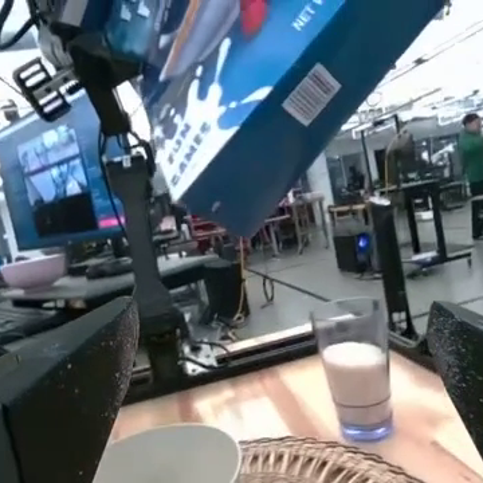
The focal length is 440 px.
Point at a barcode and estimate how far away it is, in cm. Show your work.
Position in the image: (313, 94)
Endpoints: (294, 116), (330, 74)
Apparent size = sqrt((330 - 294)**2 + (116 - 74)**2) = 55 px
True size ~ 2.8 cm
Depth = focal length * true size / apparent size = 440 * 2.8 / 55 = 22.4 cm
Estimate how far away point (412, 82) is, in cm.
597.1
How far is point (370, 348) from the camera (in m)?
0.472
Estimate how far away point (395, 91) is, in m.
5.989
